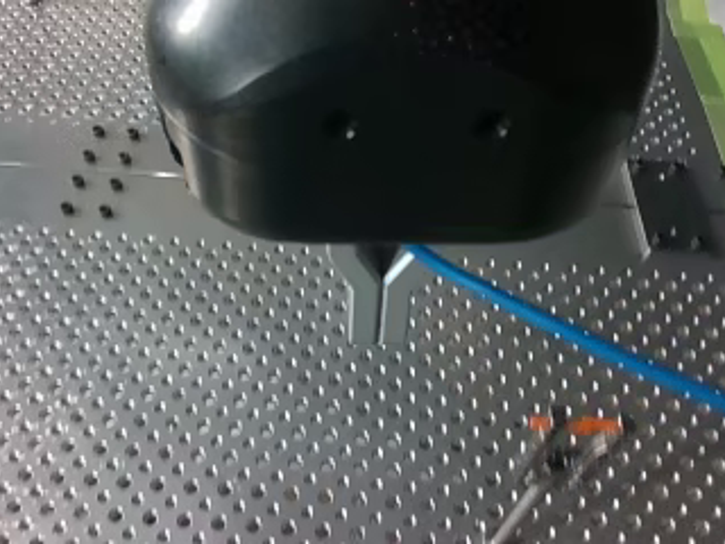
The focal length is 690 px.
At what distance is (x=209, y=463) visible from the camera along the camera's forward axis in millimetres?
413

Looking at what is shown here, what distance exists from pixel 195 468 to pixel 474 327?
210mm

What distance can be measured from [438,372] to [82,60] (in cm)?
45.2

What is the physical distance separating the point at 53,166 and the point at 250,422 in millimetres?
288

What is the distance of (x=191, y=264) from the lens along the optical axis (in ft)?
1.659

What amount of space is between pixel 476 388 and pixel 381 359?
65 mm

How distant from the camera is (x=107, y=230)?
1.709 ft

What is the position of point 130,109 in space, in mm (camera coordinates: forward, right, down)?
(607, -206, -144)

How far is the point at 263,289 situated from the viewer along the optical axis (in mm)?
495

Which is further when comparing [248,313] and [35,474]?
[248,313]

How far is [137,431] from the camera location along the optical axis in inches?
16.63

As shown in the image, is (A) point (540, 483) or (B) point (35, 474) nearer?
(A) point (540, 483)

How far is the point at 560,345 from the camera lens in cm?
48.0

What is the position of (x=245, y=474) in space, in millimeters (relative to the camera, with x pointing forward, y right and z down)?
(414, -71, 124)

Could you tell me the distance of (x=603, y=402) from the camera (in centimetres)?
45.7

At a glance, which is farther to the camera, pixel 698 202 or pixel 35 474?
pixel 698 202

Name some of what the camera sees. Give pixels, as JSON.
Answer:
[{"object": "blue cable", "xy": [612, 350]}, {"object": "orange-tabbed fork clip", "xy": [574, 429]}]

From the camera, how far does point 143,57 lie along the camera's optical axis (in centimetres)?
65.4
